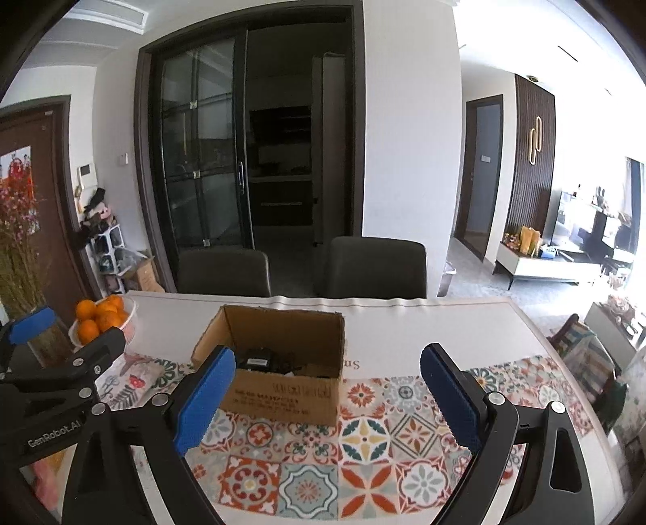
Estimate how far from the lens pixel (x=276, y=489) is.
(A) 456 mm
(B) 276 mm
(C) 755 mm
(B) 276 mm

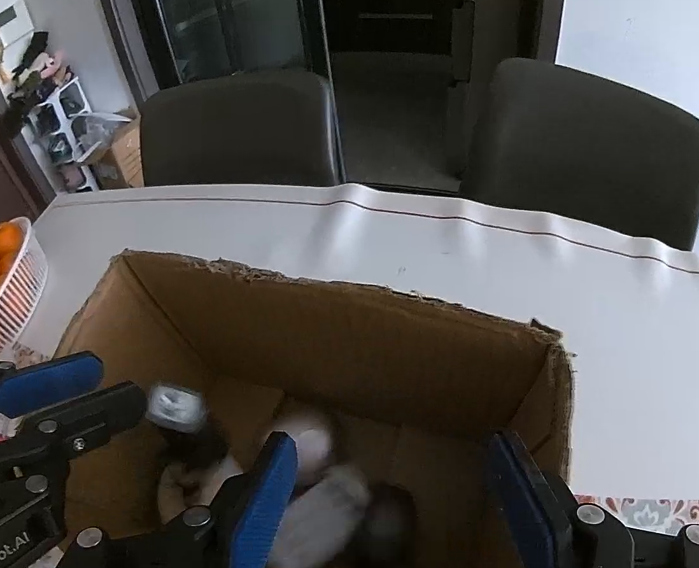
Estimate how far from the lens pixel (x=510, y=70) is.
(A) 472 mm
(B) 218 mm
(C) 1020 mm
(A) 472 mm

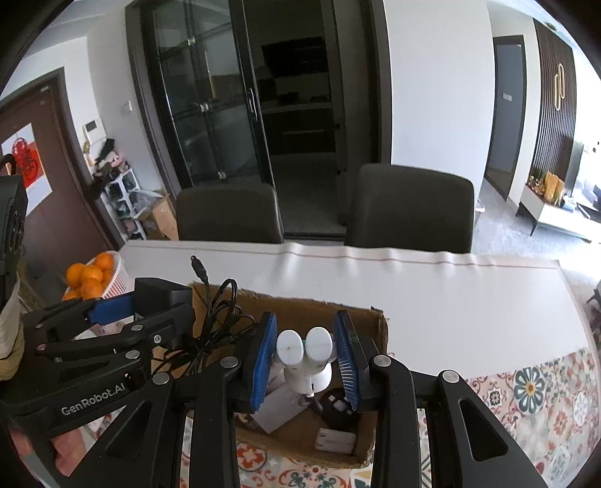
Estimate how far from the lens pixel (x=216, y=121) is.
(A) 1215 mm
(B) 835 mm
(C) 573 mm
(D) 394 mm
(A) 1215 mm

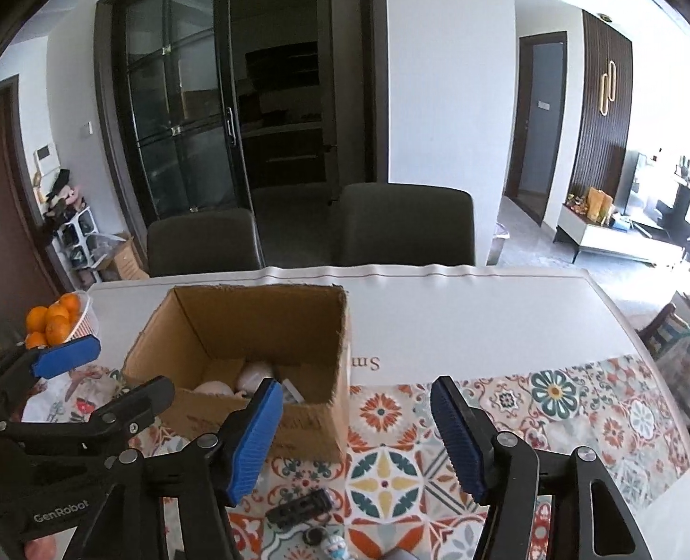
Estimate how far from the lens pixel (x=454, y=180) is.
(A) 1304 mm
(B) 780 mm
(A) 1304 mm

